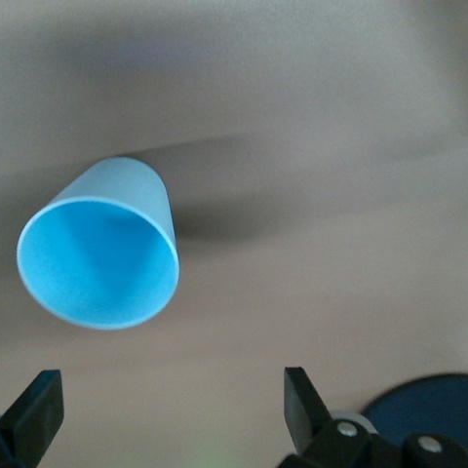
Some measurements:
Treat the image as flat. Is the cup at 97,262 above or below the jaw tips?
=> above
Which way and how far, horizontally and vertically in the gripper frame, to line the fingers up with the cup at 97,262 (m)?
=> left 0.051 m, up 0.034 m
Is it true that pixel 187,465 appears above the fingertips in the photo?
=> no
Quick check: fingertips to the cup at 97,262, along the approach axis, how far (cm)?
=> 7.5 cm
